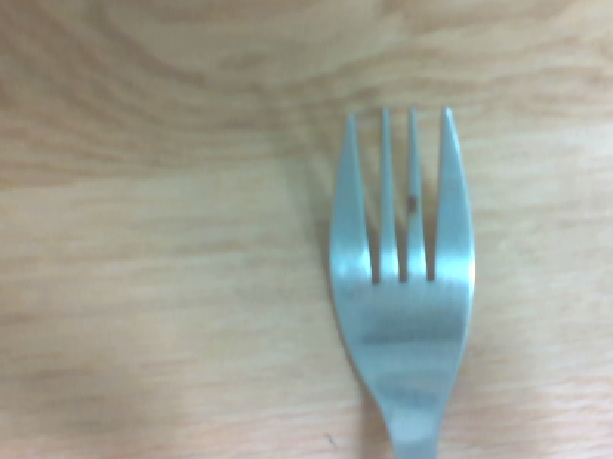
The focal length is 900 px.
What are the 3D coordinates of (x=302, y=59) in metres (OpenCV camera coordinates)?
(-0.001, -0.034, 0.179)

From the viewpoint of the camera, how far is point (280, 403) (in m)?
0.18

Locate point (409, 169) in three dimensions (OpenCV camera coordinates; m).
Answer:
(0.021, -0.012, 0.178)

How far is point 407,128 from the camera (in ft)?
0.59

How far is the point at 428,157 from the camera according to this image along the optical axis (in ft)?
0.59

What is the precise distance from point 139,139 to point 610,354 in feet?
0.34

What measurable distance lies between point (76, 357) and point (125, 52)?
0.06 m

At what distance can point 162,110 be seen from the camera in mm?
180

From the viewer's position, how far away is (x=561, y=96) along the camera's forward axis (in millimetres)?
177

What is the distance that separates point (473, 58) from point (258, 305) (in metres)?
0.07

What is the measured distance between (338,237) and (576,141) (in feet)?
0.17

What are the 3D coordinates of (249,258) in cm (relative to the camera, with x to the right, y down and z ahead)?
(-1.1, 0.6, 18.0)

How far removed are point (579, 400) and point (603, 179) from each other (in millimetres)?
44

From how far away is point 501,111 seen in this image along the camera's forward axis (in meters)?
0.18

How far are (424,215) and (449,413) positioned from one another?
0.130 feet

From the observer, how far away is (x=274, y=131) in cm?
18.0

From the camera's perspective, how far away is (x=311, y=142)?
17.9 centimetres

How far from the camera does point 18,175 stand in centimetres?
18.1
